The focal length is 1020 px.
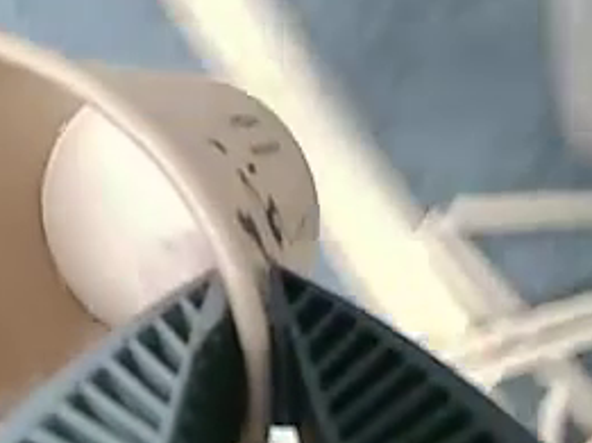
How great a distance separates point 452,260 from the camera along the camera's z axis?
0.325m

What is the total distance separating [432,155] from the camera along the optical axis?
0.332m

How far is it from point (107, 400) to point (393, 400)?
0.097ft

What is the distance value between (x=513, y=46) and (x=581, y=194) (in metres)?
0.054

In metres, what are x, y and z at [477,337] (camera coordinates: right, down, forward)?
(0.057, 0.036, 0.318)

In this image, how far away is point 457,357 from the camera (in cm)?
31.7

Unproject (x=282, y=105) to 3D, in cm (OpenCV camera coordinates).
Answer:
(-0.5, -3.8, 33.6)

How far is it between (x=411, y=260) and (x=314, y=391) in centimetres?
21.3

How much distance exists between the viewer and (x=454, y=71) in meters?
0.336

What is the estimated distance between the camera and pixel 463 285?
32.2cm

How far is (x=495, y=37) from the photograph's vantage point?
336 mm

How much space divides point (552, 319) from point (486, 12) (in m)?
0.104

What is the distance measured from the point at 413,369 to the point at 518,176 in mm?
226

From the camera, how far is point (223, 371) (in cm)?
11.9

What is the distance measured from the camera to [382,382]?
0.364 feet

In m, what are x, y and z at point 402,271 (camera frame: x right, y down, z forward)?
(0.034, 0.016, 0.322)

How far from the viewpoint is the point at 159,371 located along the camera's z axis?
4.35 inches
